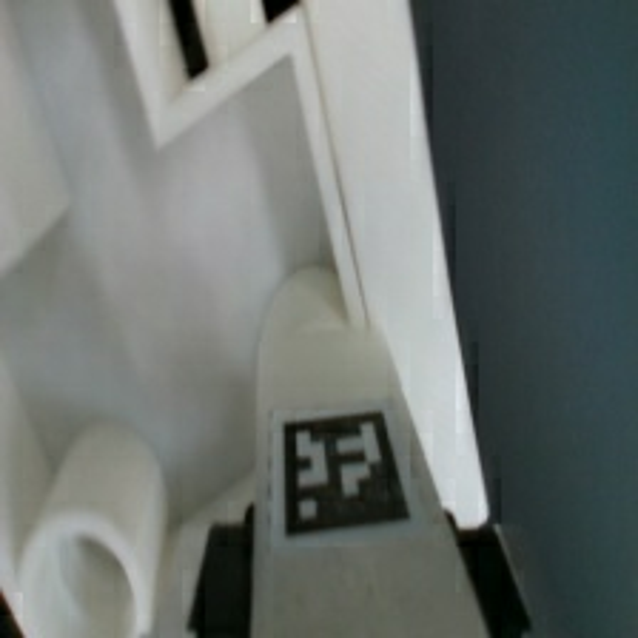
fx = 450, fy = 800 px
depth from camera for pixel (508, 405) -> Roughly 15.7 centimetres.
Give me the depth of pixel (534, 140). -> About 13.9 centimetres from the camera.
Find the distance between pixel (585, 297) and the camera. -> The camera is 15.2 centimetres from pixel (585, 297).
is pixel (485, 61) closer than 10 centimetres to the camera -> No.
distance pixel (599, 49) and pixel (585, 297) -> About 4.5 centimetres.
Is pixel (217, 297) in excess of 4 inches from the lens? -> Yes.
